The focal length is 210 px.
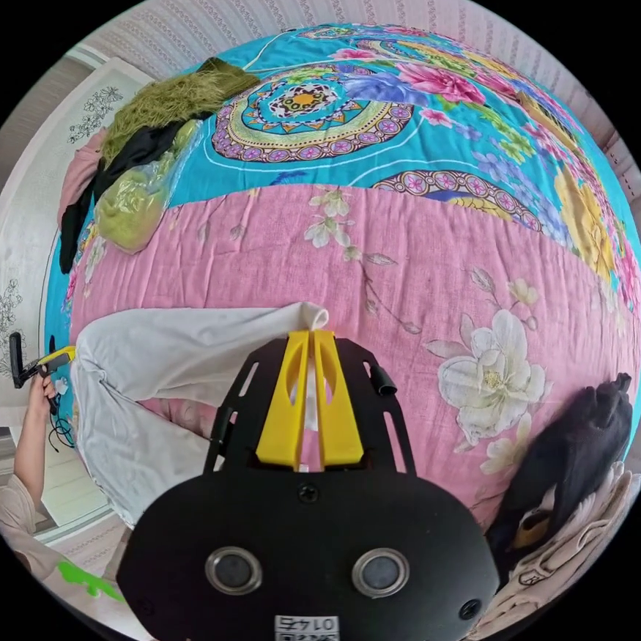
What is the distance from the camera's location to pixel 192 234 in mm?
210

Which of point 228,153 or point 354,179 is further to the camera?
point 228,153

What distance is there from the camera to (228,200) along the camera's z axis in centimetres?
20.1

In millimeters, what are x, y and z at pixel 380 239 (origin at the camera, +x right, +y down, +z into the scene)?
(54, -72, 172)

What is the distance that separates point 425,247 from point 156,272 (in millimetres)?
317

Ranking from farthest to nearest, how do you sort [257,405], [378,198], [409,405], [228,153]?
1. [228,153]
2. [378,198]
3. [409,405]
4. [257,405]

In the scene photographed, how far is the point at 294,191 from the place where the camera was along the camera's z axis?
188 mm

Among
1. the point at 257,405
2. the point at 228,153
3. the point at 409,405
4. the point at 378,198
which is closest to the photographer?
the point at 257,405

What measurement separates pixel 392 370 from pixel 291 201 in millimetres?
183

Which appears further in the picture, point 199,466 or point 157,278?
point 157,278

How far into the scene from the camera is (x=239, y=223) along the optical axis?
0.639ft

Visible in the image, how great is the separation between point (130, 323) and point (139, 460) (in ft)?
0.72

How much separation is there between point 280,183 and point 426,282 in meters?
0.17

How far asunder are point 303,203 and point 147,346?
25.1 centimetres

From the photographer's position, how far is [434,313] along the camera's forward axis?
15.7 cm

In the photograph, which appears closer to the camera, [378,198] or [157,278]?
[378,198]

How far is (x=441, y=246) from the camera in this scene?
6.39 inches

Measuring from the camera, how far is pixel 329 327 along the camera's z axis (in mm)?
172

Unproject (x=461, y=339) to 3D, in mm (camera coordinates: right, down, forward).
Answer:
(118, 14, 150)

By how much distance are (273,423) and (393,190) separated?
220 mm

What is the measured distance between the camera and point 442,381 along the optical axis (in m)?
0.15

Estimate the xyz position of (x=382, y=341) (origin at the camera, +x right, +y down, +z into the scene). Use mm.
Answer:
(51, 16, 163)

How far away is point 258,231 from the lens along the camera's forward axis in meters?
0.19
